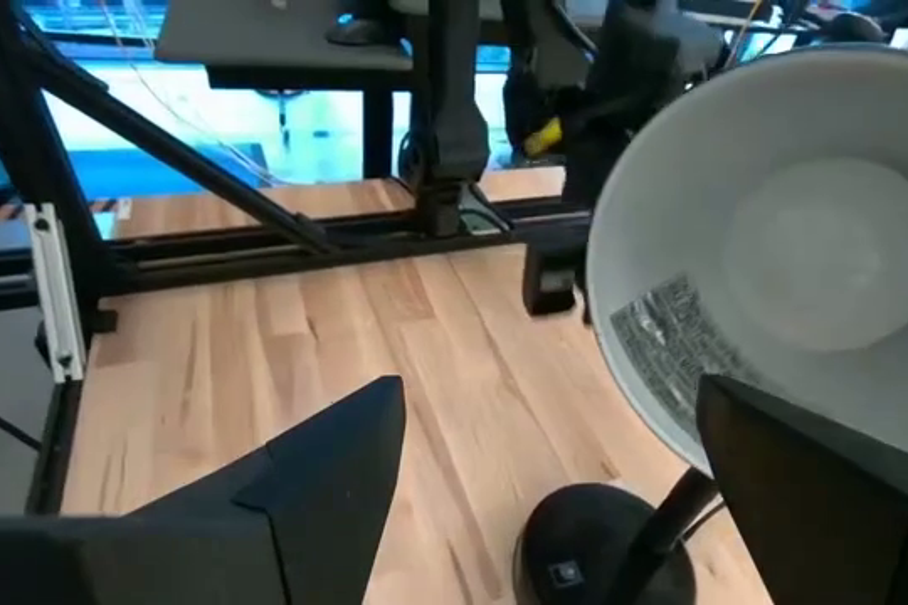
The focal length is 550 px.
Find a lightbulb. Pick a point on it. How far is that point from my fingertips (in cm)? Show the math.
Where the fingertips would meet: at (557, 397), depth: about 10.9 cm
Lightbulb: at (843, 231), depth: about 17.8 cm
Ahead = object depth - fingertip depth = 17.8 - 10.9 = 6.9 cm
Right of the fingertips: about 10.1 cm
Down from the fingertips: about -4.3 cm
Straight-line distance = sqrt(ahead^2 + right^2 + down^2) = sqrt(6.9^2 + 10.1^2 + (-4.3)^2) = 13.0 cm
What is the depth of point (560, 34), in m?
0.409
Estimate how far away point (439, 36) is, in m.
0.522
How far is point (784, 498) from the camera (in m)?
0.078
